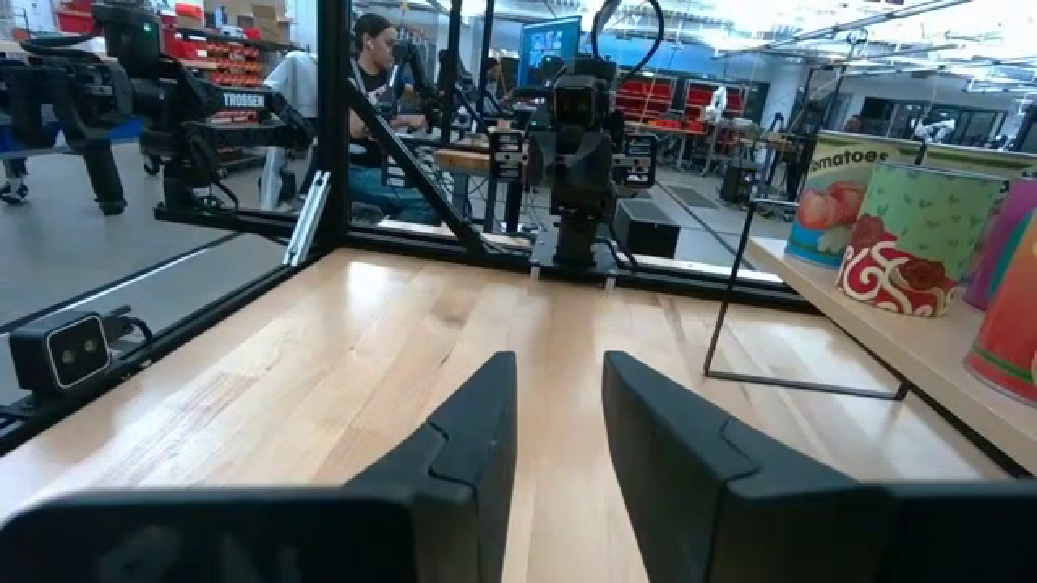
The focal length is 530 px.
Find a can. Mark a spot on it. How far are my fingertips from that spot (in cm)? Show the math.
Where the fingertips would meet: at (567, 377), depth ≈ 10.9 cm
Can: at (927, 204), depth ≈ 29.6 cm
Forward = object depth - fingertip depth = 29.6 - 10.9 = 18.7 cm
Right of the fingertips ≈ 22.4 cm
Down from the fingertips ≈ -6.6 cm
Distance = √(forward² + right² + down²) = √(18.7² + 22.4² + (-6.6)²) = 29.9 cm
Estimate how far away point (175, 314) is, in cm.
55.9
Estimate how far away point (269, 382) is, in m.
0.42
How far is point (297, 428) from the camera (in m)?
0.38
